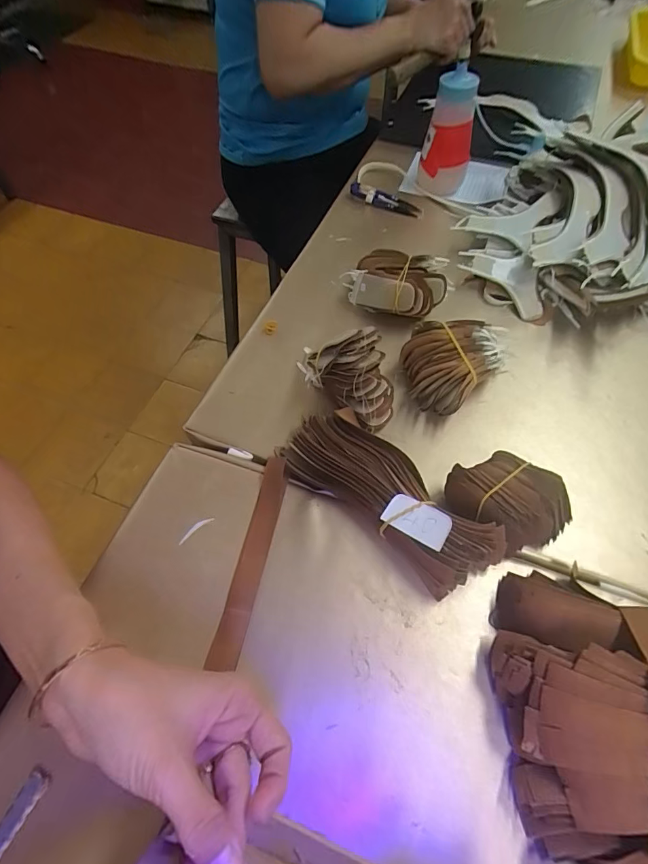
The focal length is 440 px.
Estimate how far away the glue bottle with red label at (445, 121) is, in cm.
53.6
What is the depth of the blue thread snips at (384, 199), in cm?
58.6
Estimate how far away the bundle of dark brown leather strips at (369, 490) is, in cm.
35.3
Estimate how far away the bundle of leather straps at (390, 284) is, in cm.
47.6
